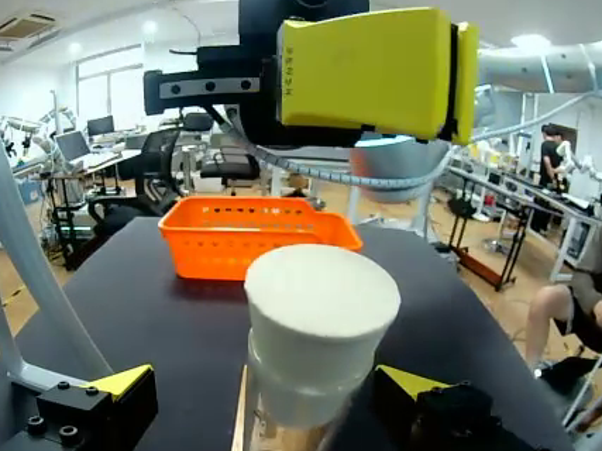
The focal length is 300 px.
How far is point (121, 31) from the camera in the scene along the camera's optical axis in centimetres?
326.1

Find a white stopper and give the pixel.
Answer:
(320, 316)

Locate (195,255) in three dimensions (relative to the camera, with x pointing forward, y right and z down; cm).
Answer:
(40.3, -14.9, 4.2)

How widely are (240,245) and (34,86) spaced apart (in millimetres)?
5965

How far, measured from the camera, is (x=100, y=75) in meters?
4.304

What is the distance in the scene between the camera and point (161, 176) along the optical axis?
1556 mm

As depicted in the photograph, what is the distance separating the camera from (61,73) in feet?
13.050

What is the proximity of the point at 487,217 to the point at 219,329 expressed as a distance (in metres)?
4.542

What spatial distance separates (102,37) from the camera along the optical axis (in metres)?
3.218

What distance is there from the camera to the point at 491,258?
2.577m

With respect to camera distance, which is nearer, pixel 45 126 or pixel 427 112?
pixel 427 112

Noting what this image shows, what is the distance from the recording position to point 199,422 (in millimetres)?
213

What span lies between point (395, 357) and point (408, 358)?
16mm

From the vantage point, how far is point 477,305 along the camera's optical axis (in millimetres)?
428

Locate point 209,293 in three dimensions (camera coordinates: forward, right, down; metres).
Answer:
(0.396, -0.127, 0.095)

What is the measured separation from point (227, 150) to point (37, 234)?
221.7 centimetres

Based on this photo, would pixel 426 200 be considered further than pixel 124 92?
No

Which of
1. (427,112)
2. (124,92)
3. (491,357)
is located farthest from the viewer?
(124,92)
